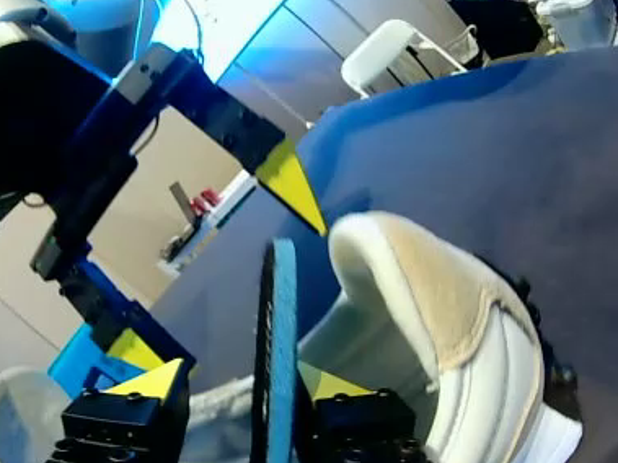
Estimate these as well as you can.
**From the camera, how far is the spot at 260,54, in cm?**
187.9 cm

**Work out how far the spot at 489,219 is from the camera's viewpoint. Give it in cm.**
21.6 cm

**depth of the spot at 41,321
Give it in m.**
1.834 m

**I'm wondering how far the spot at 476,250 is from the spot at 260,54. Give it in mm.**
2024 mm

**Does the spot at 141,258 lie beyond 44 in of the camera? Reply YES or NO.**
YES

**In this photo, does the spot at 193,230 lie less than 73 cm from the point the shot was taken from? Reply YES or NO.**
NO

